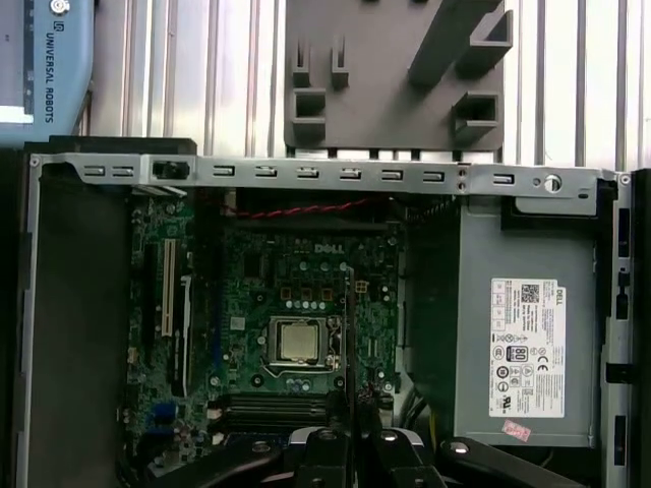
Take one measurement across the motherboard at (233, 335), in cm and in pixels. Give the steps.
Real size ≈ 24.2 cm
Endpoints: (129, 331), (395, 343)
Apparent size = √((395 - 129)² + (343 - 331)²) = 266 px
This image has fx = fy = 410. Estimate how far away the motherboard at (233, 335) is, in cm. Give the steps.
Distance = focal length × real size / apparent size = 410 × 24.2 / 266 = 37.3 cm
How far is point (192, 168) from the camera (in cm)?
21.1
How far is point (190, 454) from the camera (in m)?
0.362
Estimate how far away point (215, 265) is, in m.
0.341
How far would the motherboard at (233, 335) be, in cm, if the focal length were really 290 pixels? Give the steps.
Distance = focal length × real size / apparent size = 290 × 24.2 / 266 = 26.4 cm
